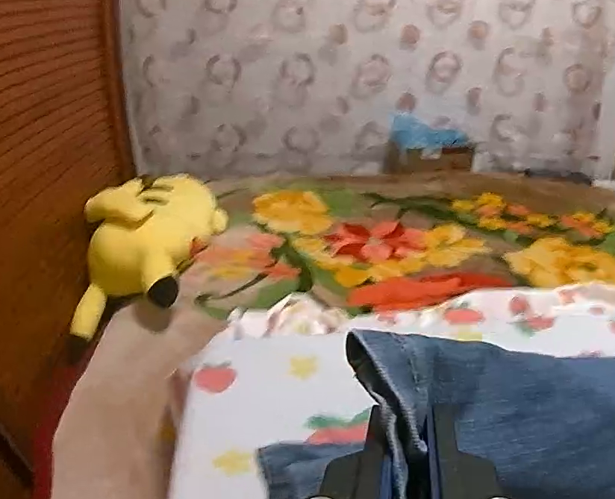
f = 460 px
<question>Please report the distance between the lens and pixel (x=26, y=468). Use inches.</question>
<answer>23.1 in</answer>
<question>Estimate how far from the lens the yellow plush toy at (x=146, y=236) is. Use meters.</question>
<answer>0.832 m</answer>
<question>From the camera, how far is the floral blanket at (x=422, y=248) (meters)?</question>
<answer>1.032 m</answer>
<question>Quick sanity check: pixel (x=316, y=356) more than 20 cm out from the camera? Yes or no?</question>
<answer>yes</answer>
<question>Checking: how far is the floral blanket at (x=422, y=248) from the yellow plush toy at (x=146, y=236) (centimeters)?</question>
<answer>59.6 cm</answer>
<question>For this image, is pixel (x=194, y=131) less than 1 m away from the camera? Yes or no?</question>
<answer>no</answer>
